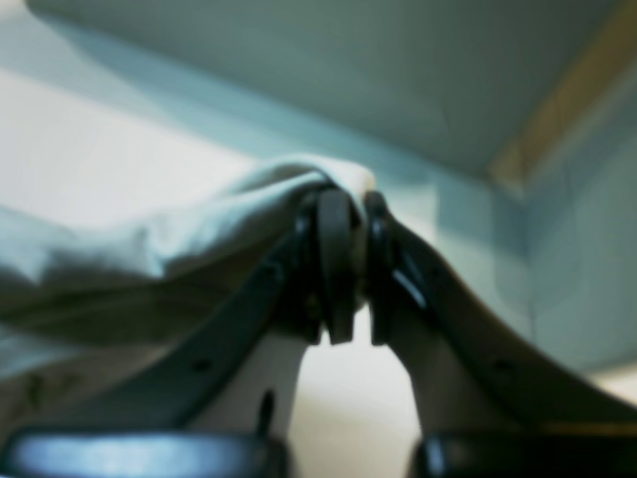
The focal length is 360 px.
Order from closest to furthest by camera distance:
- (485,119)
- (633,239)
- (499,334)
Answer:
(499,334), (633,239), (485,119)

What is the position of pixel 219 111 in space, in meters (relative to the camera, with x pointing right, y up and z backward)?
(-0.144, 0.188, -0.556)

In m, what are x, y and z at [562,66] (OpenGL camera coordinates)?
(0.292, 0.207, -0.405)

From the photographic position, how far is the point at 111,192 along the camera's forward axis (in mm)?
457

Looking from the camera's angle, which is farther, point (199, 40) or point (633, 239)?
point (199, 40)

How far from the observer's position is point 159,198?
46.7 cm

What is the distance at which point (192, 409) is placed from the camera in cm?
5.1

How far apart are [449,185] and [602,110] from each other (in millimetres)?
230

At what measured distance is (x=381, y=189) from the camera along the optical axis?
0.55 metres

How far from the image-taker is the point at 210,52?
534 millimetres

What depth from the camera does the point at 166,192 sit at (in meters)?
0.47

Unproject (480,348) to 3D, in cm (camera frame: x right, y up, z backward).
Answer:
(2.7, -1.8, -5.9)

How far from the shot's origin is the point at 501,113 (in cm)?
47.5

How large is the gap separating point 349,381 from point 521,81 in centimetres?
42.1

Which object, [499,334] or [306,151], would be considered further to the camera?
[306,151]

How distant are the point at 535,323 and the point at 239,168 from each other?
0.46 m

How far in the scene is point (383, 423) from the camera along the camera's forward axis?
1.270 feet

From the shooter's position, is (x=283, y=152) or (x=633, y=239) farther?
(x=283, y=152)

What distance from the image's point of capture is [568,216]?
1.538 ft

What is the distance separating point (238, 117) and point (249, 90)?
4.8 cm

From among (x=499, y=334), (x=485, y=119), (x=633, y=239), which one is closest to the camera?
(x=499, y=334)

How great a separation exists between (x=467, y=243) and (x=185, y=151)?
1.383ft

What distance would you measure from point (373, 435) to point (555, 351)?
9.71 inches
